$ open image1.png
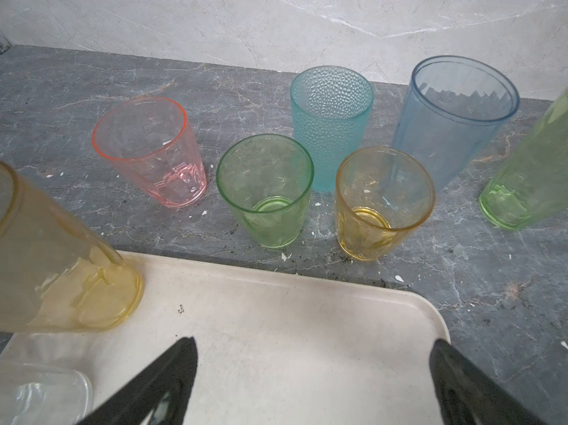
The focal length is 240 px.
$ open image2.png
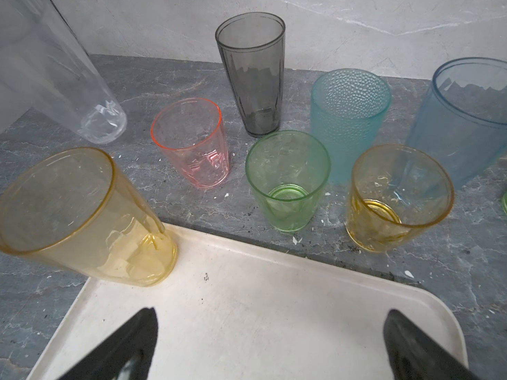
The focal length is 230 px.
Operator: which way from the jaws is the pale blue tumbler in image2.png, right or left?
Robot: right
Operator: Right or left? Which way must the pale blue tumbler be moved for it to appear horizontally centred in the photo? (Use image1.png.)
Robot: left
